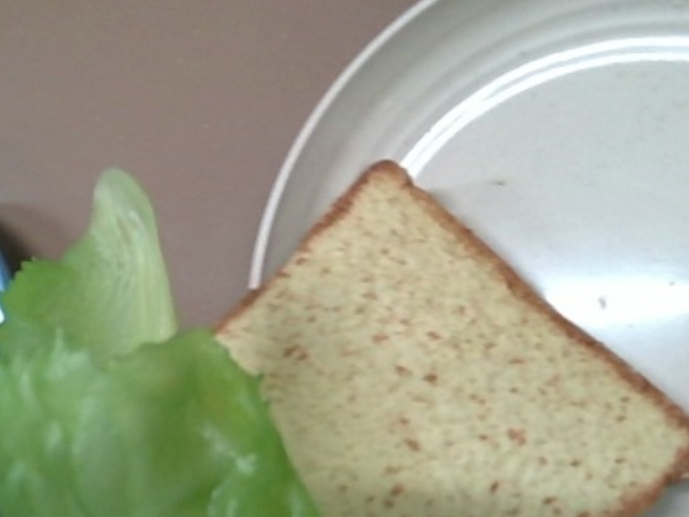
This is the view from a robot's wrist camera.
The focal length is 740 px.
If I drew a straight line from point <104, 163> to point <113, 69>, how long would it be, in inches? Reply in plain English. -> Measured point to point, point <104, 163> and point <113, 69> are 1.7 inches apart.
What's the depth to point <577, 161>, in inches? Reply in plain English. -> From where the picture was taken, point <577, 161> is about 8.7 inches away.
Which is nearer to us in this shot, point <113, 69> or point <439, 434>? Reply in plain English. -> From the camera's viewpoint, the closer of point <113, 69> and point <439, 434> is point <439, 434>.
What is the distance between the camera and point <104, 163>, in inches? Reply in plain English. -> From the lens, point <104, 163> is about 12.2 inches away.
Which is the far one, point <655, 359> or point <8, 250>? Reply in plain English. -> Checking point <655, 359> against point <8, 250>, the farther from the camera turns out to be point <8, 250>.
